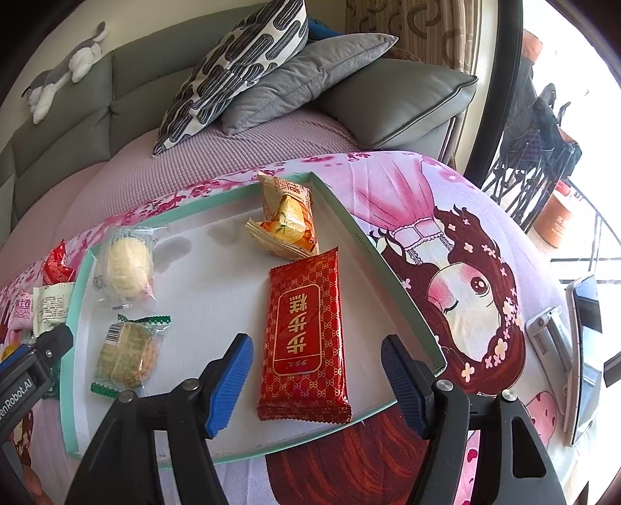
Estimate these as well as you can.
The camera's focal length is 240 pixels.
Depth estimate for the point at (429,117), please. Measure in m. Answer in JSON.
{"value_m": 0.337}
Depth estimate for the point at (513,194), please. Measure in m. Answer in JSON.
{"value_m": 0.853}
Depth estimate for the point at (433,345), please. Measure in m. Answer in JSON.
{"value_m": 0.131}
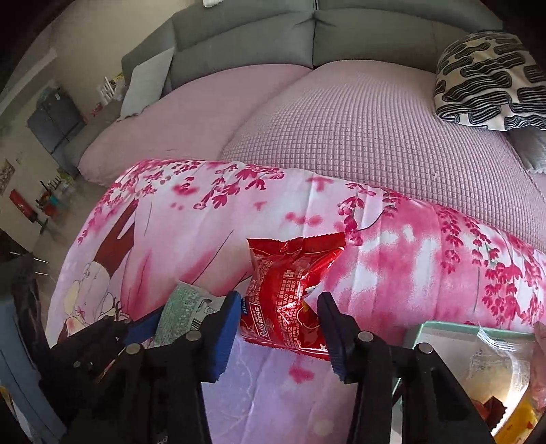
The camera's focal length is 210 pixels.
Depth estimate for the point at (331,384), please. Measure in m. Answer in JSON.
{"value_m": 0.116}
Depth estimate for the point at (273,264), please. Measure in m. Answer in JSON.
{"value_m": 0.120}
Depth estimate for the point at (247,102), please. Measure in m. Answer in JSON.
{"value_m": 0.410}
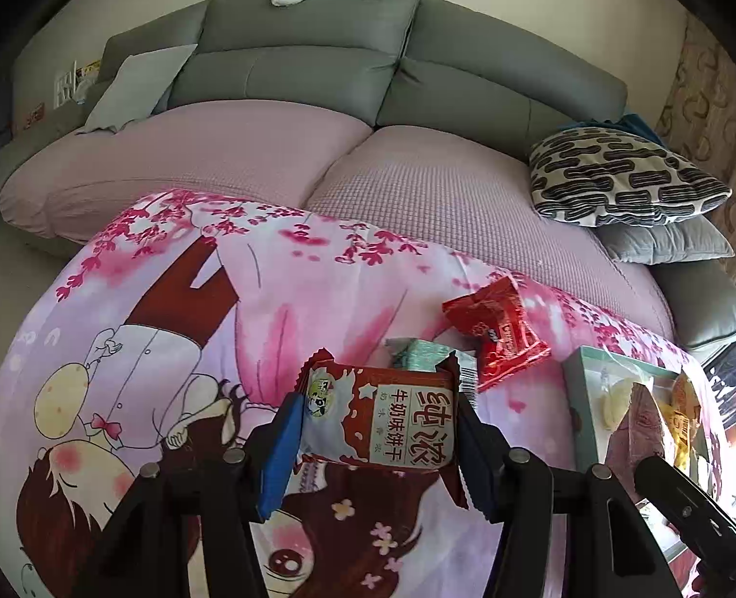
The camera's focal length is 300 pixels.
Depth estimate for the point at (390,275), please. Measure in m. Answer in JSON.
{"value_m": 0.270}
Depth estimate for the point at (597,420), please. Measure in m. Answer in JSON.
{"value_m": 0.199}
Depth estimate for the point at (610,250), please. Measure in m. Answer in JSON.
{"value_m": 0.397}
